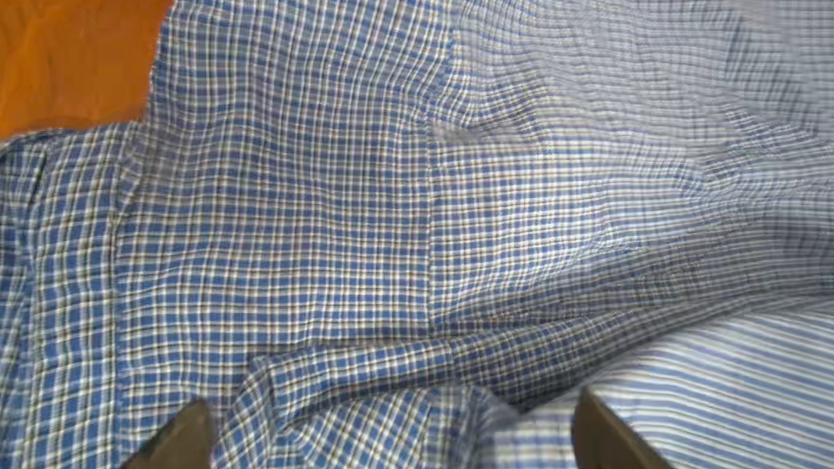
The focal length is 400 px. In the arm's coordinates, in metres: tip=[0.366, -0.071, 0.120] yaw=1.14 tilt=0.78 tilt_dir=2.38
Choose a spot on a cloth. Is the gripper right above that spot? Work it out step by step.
Cloth: pixel (492, 148)
Spot straight below the gripper: (331, 360)
Gap right in the picture: about 0.085 m
Gap up in the picture: about 0.100 m
Picture right, in the arm's axes = (cos(yaw), sin(yaw)) = (cos(1.14), sin(1.14)) = (0.418, 0.909)
Picture up, in the arm's axes = (-sin(yaw), cos(yaw)) = (-0.909, 0.418)
Move = gap right * picture right + gap up * picture up = 0.085 * (0.418, 0.909) + 0.100 * (-0.909, 0.418) = (-0.055, 0.119) m
New position = tip + move = (0.366, -0.071) + (-0.055, 0.119) = (0.311, 0.048) m
Length of the move = sqrt((-0.055)^2 + 0.119^2) = 0.131 m
Lined up (within 0.02 m)? 0.131 >= 0.02, so no
